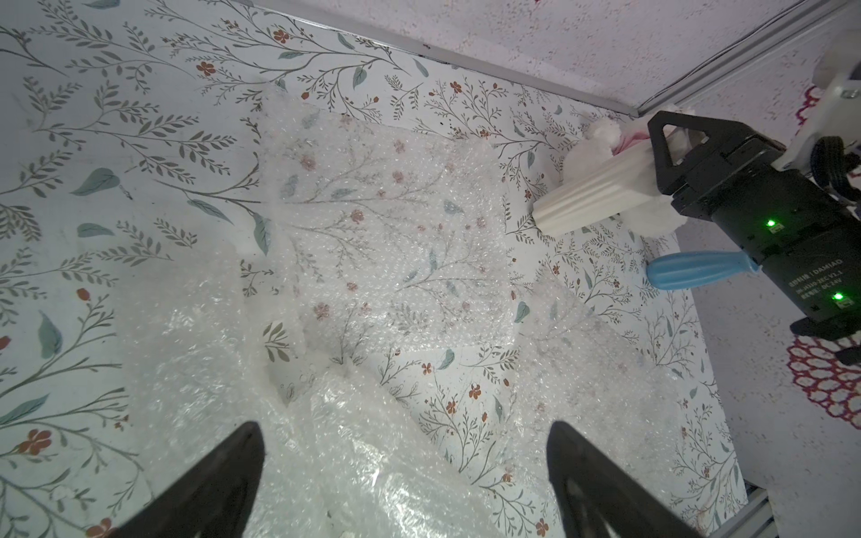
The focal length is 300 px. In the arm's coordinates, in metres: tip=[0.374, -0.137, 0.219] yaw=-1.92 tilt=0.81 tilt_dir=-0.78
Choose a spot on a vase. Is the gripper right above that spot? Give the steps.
Vase: pixel (601, 195)
Spot straight below the gripper: (332, 386)
Error right in the picture ≈ 0.292 m
Error up in the picture ≈ 0.187 m
Picture right, in the arm's axes = (cos(yaw), sin(yaw)) = (cos(-1.92), sin(-1.92)) = (-0.342, -0.940)
Picture up, in the arm's axes = (-sin(yaw), cos(yaw)) = (0.940, -0.342)
Move = error right * picture right + error up * picture up = 0.292 * (-0.342, -0.940) + 0.187 * (0.940, -0.342) = (0.076, -0.338) m
Target = tip + move = (0.374, -0.137) + (0.076, -0.338) = (0.450, -0.475) m
Distance to move = sqrt(0.076^2 + (-0.338)^2) = 0.346 m
Lined up (within 0.02 m)? 0.346 >= 0.02, so no
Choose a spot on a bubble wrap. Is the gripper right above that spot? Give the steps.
Bubble wrap: pixel (373, 232)
Spot straight below the gripper: (332, 386)
Error right in the picture ≈ 0.045 m
Error up in the picture ≈ 0.141 m
Picture right, in the arm's axes = (cos(yaw), sin(yaw)) = (cos(-1.92), sin(-1.92)) = (-0.342, -0.940)
Picture up, in the arm's axes = (-sin(yaw), cos(yaw)) = (0.940, -0.342)
Move = error right * picture right + error up * picture up = 0.045 * (-0.342, -0.940) + 0.141 * (0.940, -0.342) = (0.117, -0.091) m
Target = tip + move = (0.374, -0.137) + (0.117, -0.091) = (0.491, -0.228) m
Distance to move = sqrt(0.117^2 + (-0.091)^2) = 0.148 m
Lined up (within 0.02 m)? 0.148 >= 0.02, so no
